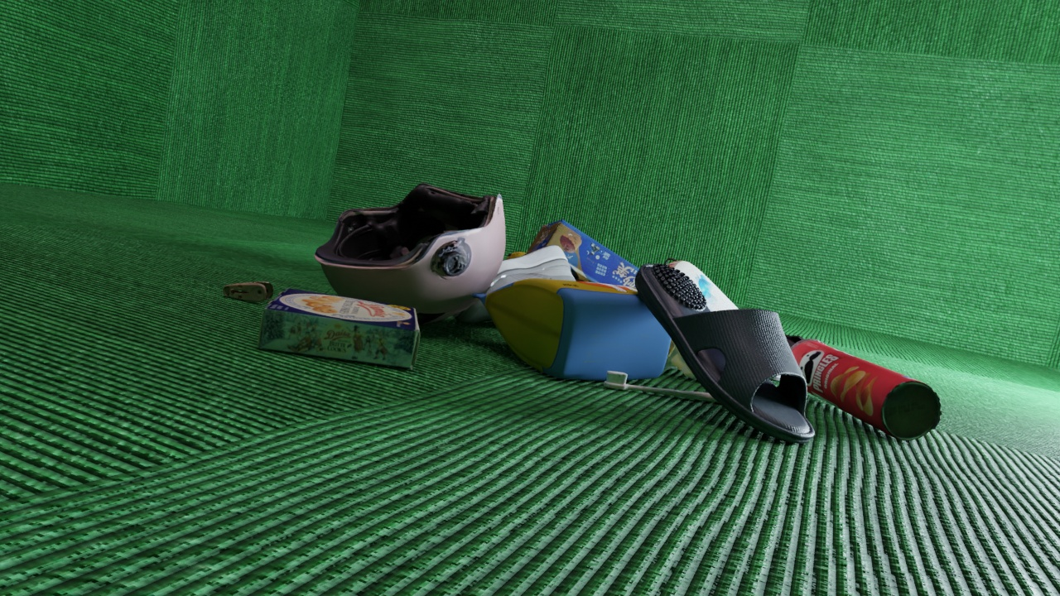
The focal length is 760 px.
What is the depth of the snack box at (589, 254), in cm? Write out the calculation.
Endpoints: (537, 233), (634, 281)
Actual span ≈ 19.9 cm
Apparent span = √((634 - 537)² + (281 - 233)²) = 108 px
Depth = focal length × actual span / apparent span = 760 × 19.9 / 108 = 140.0 cm
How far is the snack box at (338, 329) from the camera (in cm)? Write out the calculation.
Endpoints: (262, 315), (419, 338)
Actual span ≈ 16.1 cm
Apparent span = √((419 - 262)² + (338 - 315)²) = 159 px
Depth = focal length × actual span / apparent span = 760 × 16.1 / 159 = 77.0 cm
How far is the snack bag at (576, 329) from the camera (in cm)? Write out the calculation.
Endpoints: (496, 326), (670, 338)
Actual span ≈ 20.8 cm
Apparent span = √((670 - 496)² + (338 - 326)²) = 174 px
Depth = focal length × actual span / apparent span = 760 × 20.8 / 174 = 90.9 cm
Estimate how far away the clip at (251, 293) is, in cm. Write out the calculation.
Endpoints: (223, 294), (273, 291)
Actual span ≈ 6.3 cm
Apparent span = √((273 - 223)² + (294 - 291)²) = 50 px
Depth = focal length × actual span / apparent span = 760 × 6.3 / 50 = 95.8 cm
